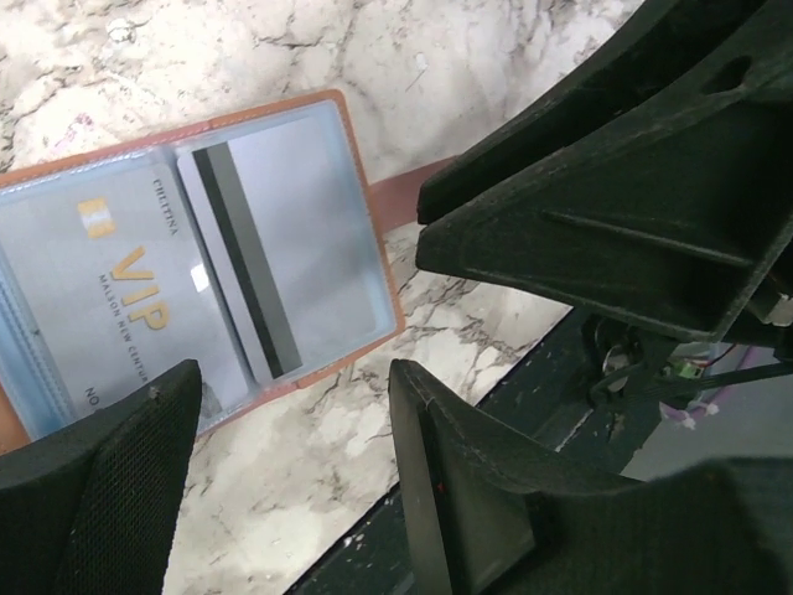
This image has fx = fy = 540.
If one arm comes in from the left edge of the photo and another from the right, which arm is nearer to the silver VIP card @ 99,290, right or left?
Answer: left
To drag the silver VIP card @ 99,290 toward the middle of the image, which side of it do you hold, right or left?
Answer: right
